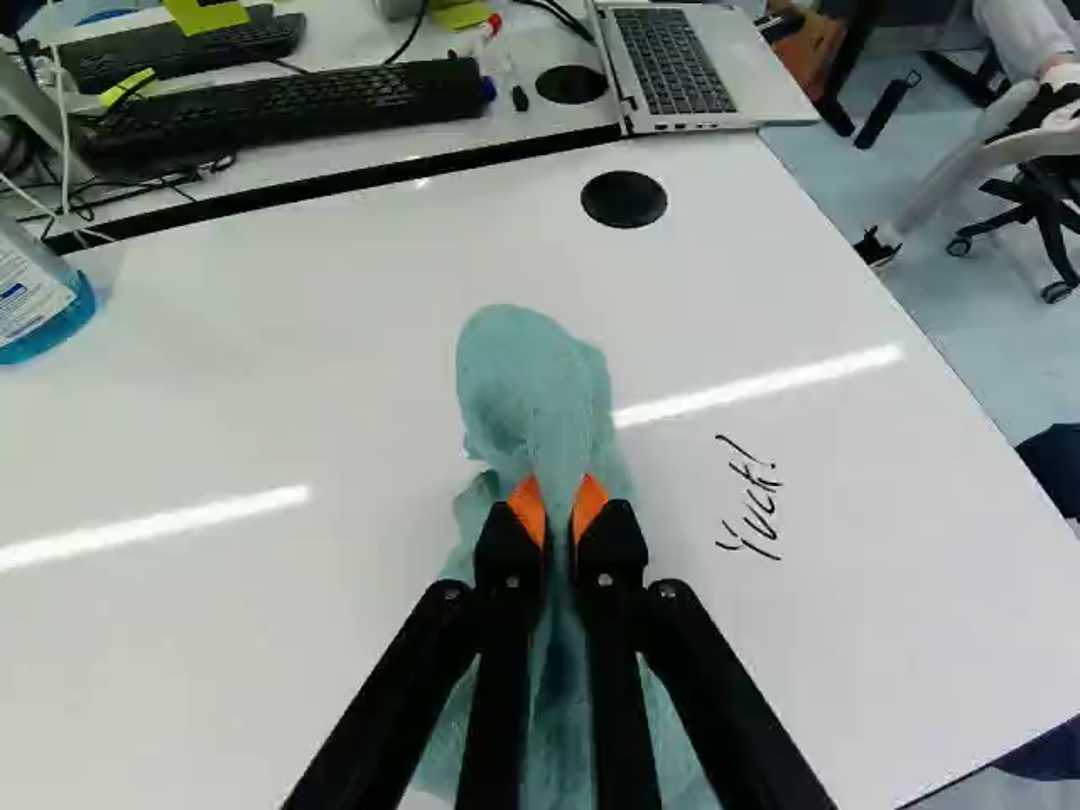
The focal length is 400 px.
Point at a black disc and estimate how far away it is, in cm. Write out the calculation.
Location: (616, 198)
Edges: (581, 199), (667, 199)
Size in pixels = 667 - 581 = 86 px
Physical size ≈ 8.9 cm
Distance from the camera = focal length × physical size / size in pixels = 400 × 8.9 / 86 = 41.4 cm
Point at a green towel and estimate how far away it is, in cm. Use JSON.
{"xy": [534, 387], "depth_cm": 15.2}
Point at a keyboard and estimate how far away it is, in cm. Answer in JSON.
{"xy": [672, 66], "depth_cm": 49.9}
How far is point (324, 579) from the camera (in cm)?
25.5
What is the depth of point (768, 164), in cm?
44.3
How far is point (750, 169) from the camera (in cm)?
44.0
